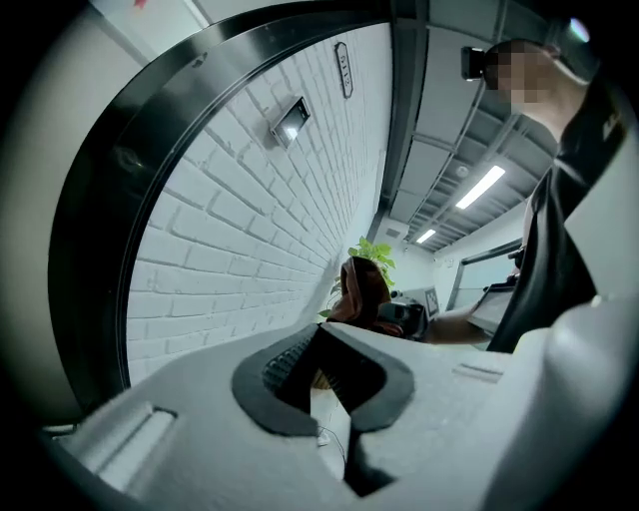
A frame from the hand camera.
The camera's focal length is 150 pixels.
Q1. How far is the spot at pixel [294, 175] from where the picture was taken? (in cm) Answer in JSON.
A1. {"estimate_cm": 46.6}

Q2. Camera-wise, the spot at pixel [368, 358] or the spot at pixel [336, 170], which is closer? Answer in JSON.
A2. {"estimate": "spot at pixel [368, 358]"}

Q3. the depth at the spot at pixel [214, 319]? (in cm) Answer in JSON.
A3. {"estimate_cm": 37.2}

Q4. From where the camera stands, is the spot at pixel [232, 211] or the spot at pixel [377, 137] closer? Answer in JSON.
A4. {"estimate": "spot at pixel [232, 211]"}

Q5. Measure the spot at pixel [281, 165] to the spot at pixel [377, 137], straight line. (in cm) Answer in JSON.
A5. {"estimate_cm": 153.8}

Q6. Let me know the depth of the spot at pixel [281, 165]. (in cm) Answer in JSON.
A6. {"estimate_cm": 39.4}

